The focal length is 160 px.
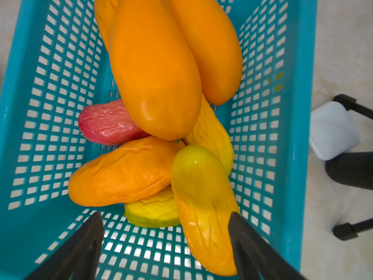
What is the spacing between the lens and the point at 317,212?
23.8cm

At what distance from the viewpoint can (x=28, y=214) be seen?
0.466 feet

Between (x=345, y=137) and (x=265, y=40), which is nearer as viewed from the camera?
(x=265, y=40)

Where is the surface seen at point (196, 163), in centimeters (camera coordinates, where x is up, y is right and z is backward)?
(-1.8, 0.7, -12.9)

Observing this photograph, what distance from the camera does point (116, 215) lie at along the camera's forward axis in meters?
0.201

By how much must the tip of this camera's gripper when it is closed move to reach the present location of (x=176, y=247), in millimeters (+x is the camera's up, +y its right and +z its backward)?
(-63, -1, -79)

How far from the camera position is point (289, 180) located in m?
0.132

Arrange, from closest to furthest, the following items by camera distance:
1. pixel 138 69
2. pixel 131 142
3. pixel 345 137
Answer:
pixel 138 69 < pixel 131 142 < pixel 345 137

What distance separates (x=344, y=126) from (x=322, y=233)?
0.443 ft

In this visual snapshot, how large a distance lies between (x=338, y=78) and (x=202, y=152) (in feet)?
0.827

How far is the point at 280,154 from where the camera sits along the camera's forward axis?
0.143 meters

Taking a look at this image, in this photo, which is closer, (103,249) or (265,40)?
(103,249)

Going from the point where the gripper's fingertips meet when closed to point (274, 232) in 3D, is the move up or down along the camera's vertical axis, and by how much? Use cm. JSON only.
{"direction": "down", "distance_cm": 2.2}

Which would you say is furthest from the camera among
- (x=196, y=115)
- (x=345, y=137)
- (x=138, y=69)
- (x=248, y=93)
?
(x=345, y=137)

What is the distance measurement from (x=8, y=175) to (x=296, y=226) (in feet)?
0.793

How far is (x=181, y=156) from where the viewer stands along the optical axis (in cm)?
13.6

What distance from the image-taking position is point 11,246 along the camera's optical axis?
0.418 feet

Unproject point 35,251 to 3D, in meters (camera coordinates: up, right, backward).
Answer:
(-0.098, -0.142, -0.134)

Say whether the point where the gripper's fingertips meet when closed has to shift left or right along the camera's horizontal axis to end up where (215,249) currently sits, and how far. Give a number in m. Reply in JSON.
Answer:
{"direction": "right", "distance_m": 0.034}

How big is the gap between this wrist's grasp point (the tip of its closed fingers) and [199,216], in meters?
0.041

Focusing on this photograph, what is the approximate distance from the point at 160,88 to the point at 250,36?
0.153 meters

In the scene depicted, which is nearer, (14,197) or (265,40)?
(14,197)

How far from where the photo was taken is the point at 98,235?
0.285 feet

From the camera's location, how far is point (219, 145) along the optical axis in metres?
0.177

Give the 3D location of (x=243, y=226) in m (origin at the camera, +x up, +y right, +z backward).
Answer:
(-0.041, 0.028, -0.086)

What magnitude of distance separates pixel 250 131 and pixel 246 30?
0.130 m

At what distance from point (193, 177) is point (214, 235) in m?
0.046
